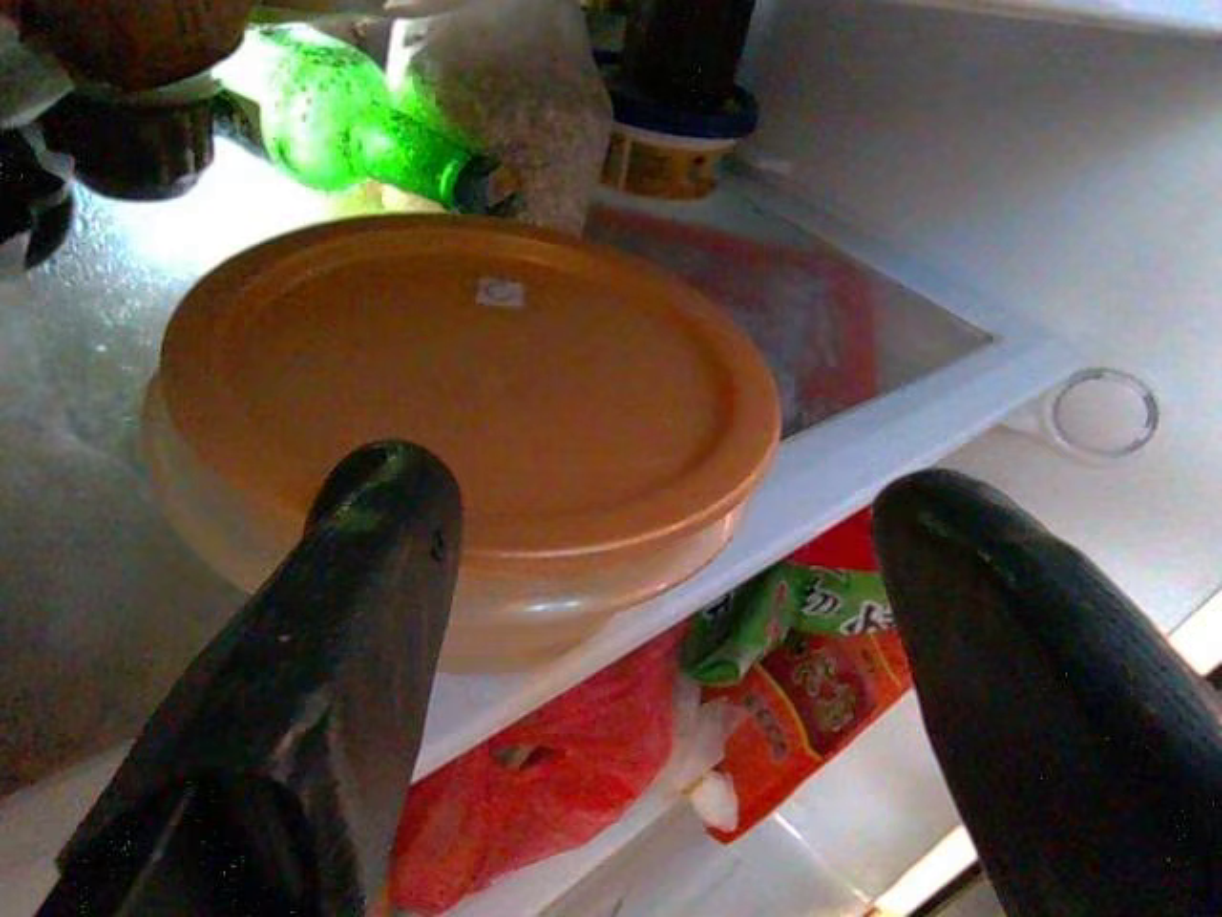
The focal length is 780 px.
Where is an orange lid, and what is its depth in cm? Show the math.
Location: (596, 405)
Edge pixels: (173, 319), (771, 454)
Apparent span = sqrt((771 - 173)^2 + (454 - 319)^2) = 613 px
True span ≈ 14.4 cm
Distance from the camera = focal length * true span / apparent span = 780 * 14.4 / 613 = 18.3 cm
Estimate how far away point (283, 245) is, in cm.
21.4
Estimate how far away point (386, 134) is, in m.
0.339
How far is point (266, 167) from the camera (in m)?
0.365
